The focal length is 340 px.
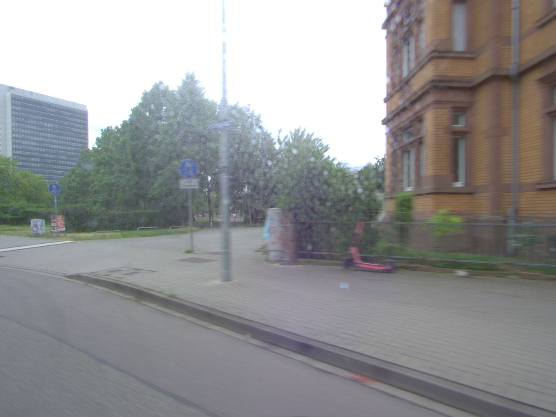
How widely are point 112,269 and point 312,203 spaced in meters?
5.29

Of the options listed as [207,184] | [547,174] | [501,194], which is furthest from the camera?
[207,184]

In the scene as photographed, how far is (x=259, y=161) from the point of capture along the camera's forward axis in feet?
114

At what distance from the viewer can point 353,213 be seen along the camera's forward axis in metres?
8.44

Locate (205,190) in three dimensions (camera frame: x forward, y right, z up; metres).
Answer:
(43.86, -9.07, 2.11)

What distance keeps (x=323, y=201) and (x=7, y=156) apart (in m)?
75.0

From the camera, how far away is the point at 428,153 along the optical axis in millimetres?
9867

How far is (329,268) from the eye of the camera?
25.6 ft

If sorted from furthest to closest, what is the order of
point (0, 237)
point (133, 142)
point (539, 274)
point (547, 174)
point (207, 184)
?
1. point (207, 184)
2. point (133, 142)
3. point (0, 237)
4. point (547, 174)
5. point (539, 274)

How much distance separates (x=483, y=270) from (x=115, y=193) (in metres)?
37.7

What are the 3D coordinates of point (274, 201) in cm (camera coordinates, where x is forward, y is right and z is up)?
(3055, -29, 65)

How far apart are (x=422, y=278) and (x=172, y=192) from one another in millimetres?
23025

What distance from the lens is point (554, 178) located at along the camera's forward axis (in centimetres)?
757

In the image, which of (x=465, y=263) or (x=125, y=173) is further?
(x=125, y=173)

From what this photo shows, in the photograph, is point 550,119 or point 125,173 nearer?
point 550,119

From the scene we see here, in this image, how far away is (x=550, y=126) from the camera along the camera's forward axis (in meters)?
7.63

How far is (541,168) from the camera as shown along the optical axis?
7787mm

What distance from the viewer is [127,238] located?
1854cm

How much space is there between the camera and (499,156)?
8599 millimetres

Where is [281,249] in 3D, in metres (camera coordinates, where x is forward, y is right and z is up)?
(8.96, 0.11, -1.03)

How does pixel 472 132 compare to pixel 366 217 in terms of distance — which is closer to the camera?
pixel 366 217

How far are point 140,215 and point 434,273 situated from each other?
24.6m

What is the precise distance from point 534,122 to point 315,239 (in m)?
6.07
